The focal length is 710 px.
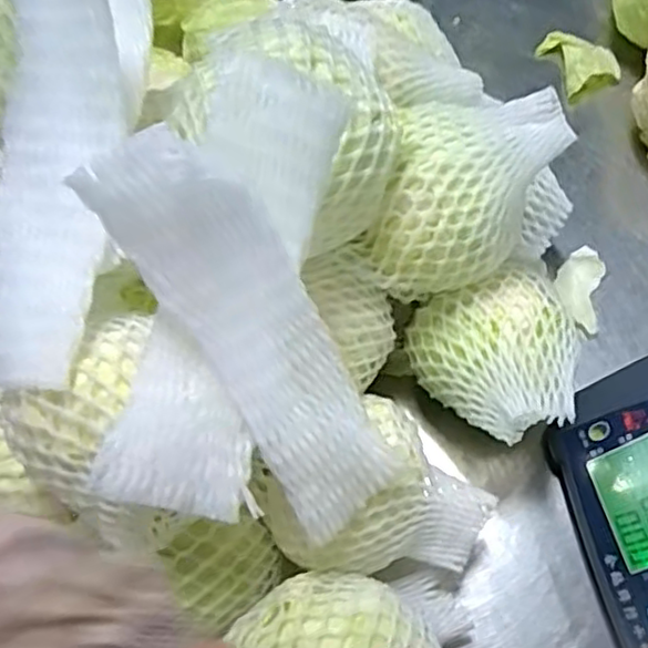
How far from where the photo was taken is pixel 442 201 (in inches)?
17.96

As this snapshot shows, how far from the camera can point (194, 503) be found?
0.38 m

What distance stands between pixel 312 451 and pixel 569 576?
0.25 meters

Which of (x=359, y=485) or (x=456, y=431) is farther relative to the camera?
(x=456, y=431)

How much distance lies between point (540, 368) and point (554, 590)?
0.17 metres

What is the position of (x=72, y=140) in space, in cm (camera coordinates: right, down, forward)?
(-13.0, -9.5, 42.2)

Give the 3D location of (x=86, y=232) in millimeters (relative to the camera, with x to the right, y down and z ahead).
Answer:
(-123, -46, 417)

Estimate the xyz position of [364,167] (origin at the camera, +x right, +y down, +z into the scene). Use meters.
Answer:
(0.027, -0.088, 0.423)

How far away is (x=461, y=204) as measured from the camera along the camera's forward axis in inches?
18.03

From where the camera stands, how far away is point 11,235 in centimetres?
42.8

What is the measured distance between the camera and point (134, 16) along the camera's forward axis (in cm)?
44.9

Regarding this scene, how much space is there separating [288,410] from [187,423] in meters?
0.05

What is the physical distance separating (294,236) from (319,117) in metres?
0.06

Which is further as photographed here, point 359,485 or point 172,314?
point 359,485

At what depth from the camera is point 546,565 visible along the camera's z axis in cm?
50.8

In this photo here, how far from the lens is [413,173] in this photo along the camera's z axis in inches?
18.10

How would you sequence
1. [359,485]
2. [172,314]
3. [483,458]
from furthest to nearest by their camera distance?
[483,458], [359,485], [172,314]

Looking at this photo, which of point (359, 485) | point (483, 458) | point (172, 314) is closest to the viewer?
point (172, 314)

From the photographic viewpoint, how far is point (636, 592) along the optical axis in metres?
0.45

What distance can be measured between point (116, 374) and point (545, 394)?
0.26 metres

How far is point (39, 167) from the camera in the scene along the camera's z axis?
42.7 centimetres

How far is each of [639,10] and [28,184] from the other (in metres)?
0.57

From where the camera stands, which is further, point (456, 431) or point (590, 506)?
point (456, 431)
